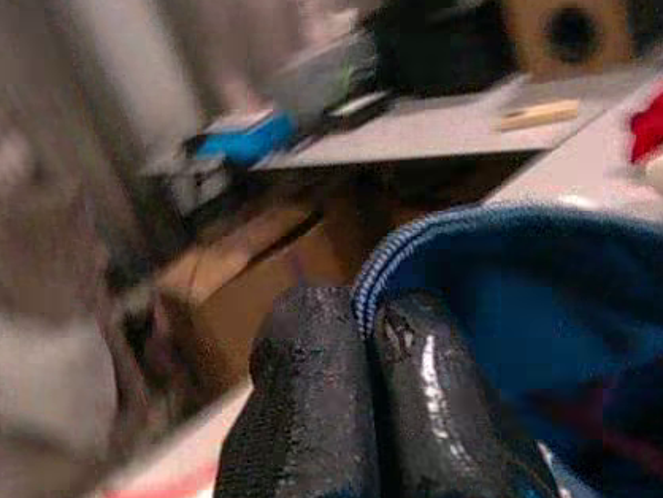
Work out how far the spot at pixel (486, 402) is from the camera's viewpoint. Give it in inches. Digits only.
2.6
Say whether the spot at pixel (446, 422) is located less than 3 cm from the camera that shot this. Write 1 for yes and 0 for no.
0
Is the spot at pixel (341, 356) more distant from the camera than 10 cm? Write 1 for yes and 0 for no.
0
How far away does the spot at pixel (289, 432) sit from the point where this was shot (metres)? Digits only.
0.062
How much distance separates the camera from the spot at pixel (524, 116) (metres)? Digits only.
1.014
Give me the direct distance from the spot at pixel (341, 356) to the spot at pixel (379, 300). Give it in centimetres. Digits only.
1.8
